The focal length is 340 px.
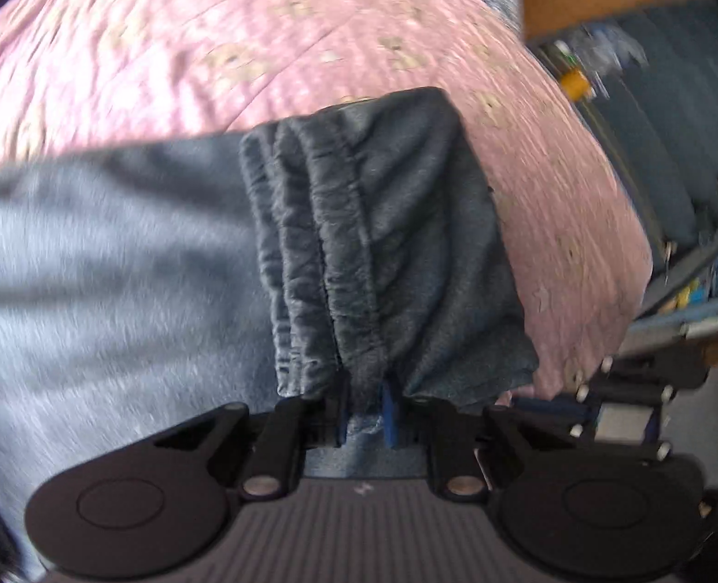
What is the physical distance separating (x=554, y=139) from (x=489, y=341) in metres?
0.332

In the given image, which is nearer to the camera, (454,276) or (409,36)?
(454,276)

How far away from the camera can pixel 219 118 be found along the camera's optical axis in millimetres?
191

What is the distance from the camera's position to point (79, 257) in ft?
0.437

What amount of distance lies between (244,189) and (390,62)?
0.210 metres

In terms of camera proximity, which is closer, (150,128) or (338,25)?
(150,128)

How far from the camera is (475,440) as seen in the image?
7.4cm

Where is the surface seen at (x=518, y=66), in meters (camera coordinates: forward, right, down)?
(0.395, 0.239, -0.345)

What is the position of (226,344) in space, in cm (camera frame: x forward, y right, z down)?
(15.5, -6.4, 2.5)

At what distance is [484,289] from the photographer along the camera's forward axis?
0.188 meters

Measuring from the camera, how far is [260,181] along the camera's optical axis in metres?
0.157

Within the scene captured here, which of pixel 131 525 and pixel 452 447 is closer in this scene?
pixel 131 525

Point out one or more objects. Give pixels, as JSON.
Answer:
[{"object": "grey garment", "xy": [385, 250]}, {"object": "shelves", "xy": [675, 143]}]

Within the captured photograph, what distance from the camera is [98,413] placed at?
0.407 ft

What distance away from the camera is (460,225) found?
0.618 ft

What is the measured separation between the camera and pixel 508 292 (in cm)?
19.8

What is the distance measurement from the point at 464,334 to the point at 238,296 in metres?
0.118

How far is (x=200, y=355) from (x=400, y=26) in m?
0.385
